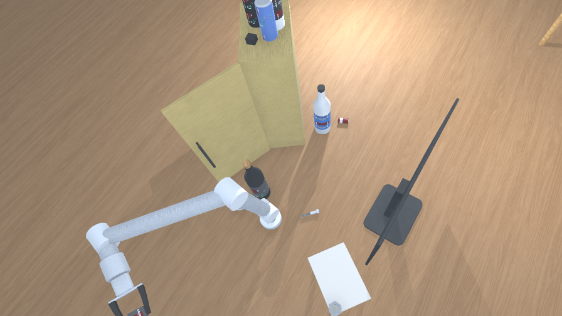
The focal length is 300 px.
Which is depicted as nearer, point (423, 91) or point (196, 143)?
point (196, 143)

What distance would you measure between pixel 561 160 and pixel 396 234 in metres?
0.764

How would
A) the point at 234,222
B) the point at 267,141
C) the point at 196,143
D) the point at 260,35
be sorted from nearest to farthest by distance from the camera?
the point at 260,35, the point at 196,143, the point at 234,222, the point at 267,141

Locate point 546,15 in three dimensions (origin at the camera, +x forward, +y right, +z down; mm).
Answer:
(1626, 1413, -758)

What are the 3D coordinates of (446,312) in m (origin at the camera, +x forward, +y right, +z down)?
(1.074, 0.585, 0.545)

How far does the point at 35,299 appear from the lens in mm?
1303

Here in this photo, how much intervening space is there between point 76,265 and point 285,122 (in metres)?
1.119

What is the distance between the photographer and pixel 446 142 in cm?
137.1

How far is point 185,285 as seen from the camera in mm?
1243

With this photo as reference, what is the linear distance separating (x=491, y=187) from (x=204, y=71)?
1.550 metres

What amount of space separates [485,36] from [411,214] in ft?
3.634

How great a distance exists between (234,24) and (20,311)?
1.827 meters

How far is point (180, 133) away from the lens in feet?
3.410

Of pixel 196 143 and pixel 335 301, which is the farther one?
pixel 196 143

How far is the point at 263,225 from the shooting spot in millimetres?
1279

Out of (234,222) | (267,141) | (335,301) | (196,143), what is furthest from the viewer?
(267,141)

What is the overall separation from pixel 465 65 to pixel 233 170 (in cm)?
128.3

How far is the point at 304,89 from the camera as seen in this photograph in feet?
5.327

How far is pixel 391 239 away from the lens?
120.3cm

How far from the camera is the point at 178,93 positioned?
1739 mm

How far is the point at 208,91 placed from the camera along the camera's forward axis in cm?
98.3

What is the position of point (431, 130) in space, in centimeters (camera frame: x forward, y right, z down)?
(141.1, 69.5, -12.9)

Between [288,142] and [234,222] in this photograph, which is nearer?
[234,222]
